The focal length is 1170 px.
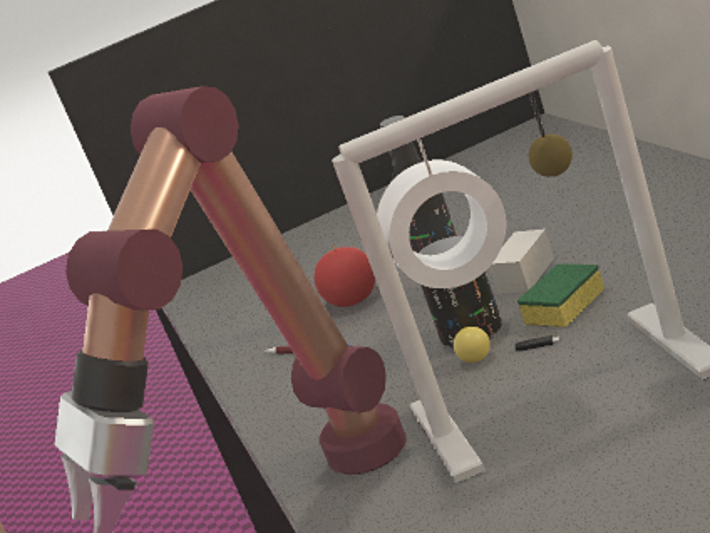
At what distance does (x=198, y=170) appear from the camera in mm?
1015

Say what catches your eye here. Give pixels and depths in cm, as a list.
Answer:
- ball [550,155]: 108.1 cm
- block [521,262]: 140.1 cm
- sponge [561,295]: 130.0 cm

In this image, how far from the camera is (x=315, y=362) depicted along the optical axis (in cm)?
112.7

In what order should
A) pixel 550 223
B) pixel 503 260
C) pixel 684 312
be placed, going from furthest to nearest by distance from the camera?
pixel 550 223, pixel 503 260, pixel 684 312

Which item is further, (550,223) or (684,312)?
(550,223)

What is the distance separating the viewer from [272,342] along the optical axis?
153.1 cm

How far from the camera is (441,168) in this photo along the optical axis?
1.10 metres

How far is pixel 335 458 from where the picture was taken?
3.820ft

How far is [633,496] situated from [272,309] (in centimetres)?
36.3

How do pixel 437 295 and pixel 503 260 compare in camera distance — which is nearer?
pixel 437 295

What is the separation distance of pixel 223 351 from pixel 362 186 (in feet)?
1.85

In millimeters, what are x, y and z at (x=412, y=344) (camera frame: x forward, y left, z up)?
(1117, -55, -74)

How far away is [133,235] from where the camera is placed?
898 mm

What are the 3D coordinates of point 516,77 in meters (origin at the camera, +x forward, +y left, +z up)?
(1.063, -0.144, 0.168)

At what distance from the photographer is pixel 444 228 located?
1.45 metres

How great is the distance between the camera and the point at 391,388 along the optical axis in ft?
4.29

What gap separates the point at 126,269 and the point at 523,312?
0.57 meters

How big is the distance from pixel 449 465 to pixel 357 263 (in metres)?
0.46
